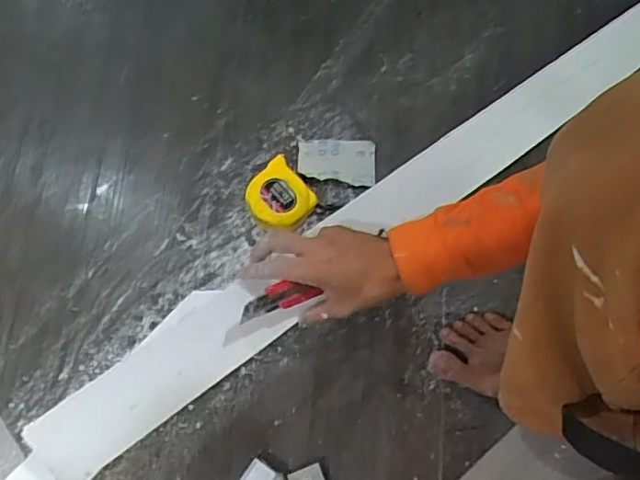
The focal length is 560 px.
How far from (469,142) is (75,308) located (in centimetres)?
52.0

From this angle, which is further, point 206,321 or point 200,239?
point 200,239

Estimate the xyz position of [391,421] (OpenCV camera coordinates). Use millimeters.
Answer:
(83, 212, 652)

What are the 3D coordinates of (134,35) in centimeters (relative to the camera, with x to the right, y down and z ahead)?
(-31.0, -34.3, 93.5)

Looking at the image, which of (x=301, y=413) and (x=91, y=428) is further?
(x=301, y=413)

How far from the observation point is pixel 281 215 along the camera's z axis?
2.242 feet

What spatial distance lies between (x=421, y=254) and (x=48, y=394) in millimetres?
474

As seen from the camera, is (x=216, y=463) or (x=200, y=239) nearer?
(x=216, y=463)

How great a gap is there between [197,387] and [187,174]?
31.0cm

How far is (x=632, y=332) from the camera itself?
0.295m

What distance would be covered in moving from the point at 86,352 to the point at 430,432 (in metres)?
0.423

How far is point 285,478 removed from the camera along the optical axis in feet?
1.995

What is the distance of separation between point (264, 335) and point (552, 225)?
1.110 ft

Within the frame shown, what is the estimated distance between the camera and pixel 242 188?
744 millimetres

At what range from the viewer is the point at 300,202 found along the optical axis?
2.276 feet

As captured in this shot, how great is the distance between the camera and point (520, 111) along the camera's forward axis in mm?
668

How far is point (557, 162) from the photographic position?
0.293 meters

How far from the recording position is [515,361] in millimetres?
479

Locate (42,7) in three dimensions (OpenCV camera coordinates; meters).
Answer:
(-0.463, -0.388, 0.933)

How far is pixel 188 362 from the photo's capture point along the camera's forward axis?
0.553 metres

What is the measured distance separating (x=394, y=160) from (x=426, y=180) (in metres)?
0.129

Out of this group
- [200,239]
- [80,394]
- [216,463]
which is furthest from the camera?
[200,239]

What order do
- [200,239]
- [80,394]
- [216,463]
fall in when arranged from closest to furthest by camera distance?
[80,394] < [216,463] < [200,239]
